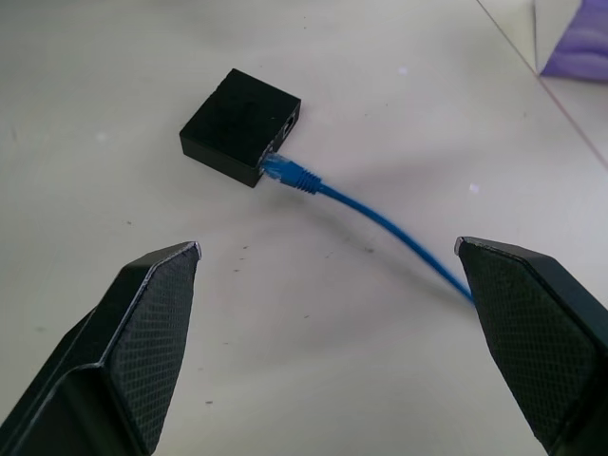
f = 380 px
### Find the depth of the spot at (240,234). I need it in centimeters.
17.4 cm

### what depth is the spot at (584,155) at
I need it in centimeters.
22.4 cm

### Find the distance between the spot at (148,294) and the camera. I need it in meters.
0.069 m

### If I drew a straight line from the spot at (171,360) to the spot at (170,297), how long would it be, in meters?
0.013 m

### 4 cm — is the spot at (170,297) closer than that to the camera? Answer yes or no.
no

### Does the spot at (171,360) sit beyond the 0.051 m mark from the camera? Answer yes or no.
yes

